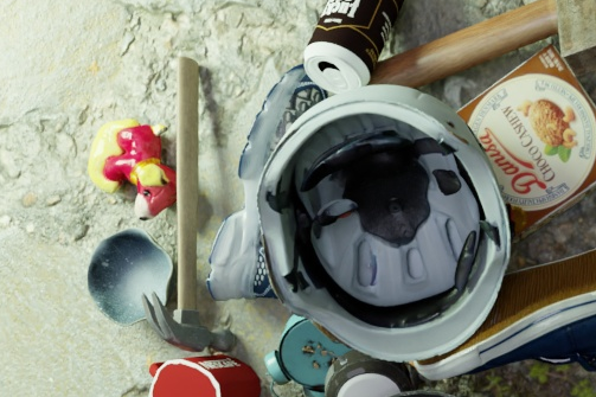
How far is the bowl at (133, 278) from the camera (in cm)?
123.9
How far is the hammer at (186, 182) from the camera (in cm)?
120.2
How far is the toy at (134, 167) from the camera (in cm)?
123.7
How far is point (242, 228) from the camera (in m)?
1.11
